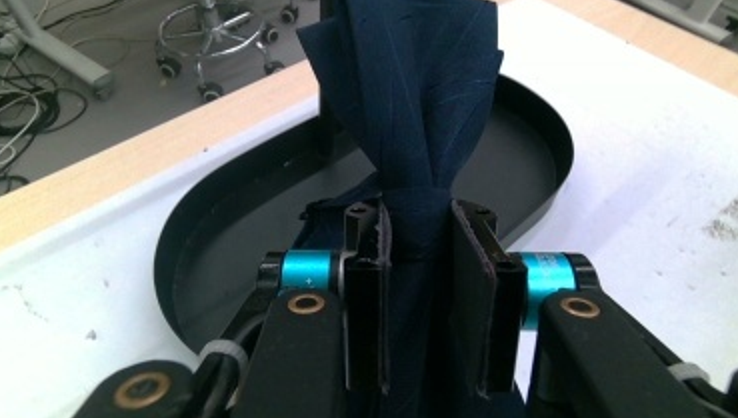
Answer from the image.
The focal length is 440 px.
the spot at pixel (x=435, y=15) observed depth (metres): 0.09
depth gap the spot at pixel (x=223, y=241) vs the spot at pixel (x=439, y=143) (metres): 0.20
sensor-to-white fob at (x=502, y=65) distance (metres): no white fob in this image
dark blue cloth visible: yes
